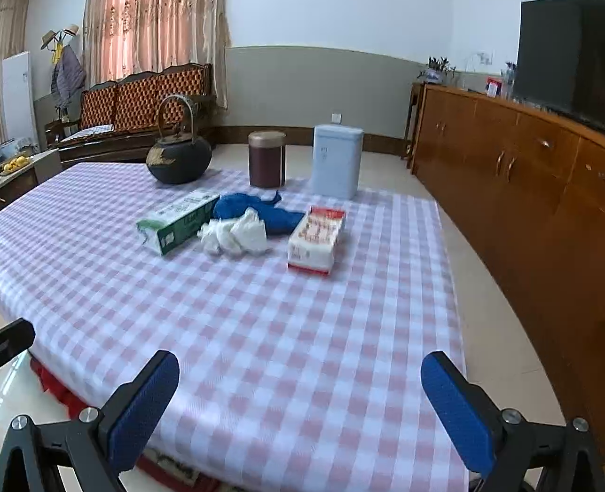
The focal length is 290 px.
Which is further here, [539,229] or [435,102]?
[435,102]

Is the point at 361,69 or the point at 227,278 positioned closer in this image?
the point at 227,278

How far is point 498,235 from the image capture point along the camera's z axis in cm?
105.7

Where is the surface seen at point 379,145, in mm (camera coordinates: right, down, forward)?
(731, -970, 2575)

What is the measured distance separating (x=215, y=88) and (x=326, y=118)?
106.9cm

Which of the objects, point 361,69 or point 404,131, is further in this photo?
point 404,131

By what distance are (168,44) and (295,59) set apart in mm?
1237

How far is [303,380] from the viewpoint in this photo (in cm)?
21.0

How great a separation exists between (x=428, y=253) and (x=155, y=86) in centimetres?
278.8

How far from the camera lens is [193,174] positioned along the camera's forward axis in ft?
1.827

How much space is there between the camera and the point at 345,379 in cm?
21.1

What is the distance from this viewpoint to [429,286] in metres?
0.315

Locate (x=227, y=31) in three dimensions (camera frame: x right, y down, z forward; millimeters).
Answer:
(-667, -1977, 2043)

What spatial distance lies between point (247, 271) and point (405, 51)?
8.803ft

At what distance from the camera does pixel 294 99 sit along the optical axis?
2393 millimetres

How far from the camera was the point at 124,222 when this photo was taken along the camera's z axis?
421 mm

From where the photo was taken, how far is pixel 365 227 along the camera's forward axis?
425mm
